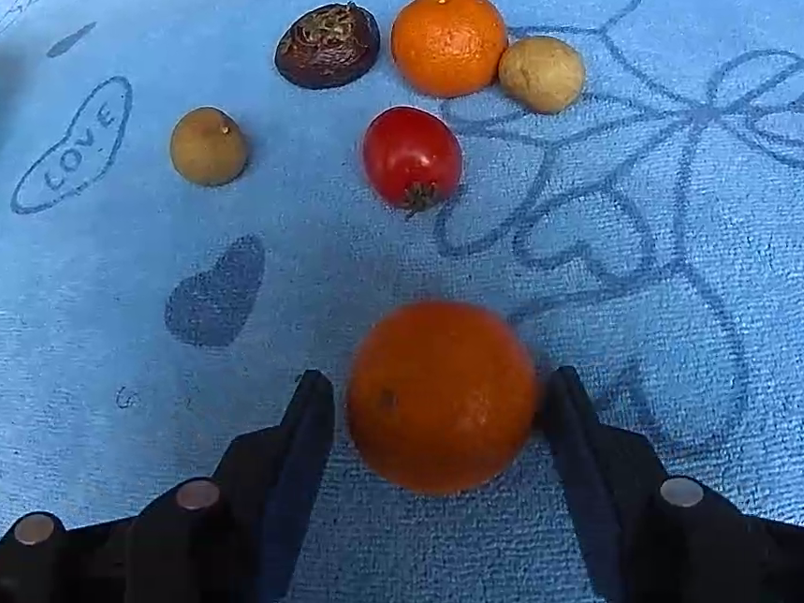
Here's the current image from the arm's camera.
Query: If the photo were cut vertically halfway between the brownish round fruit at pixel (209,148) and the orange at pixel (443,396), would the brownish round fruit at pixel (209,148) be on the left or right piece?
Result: Left
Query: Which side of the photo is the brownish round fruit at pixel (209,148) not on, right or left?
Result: Right
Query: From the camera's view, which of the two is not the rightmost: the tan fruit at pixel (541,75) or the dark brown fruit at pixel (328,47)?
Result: The dark brown fruit
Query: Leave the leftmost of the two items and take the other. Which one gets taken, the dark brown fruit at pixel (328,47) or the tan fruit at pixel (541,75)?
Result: The tan fruit
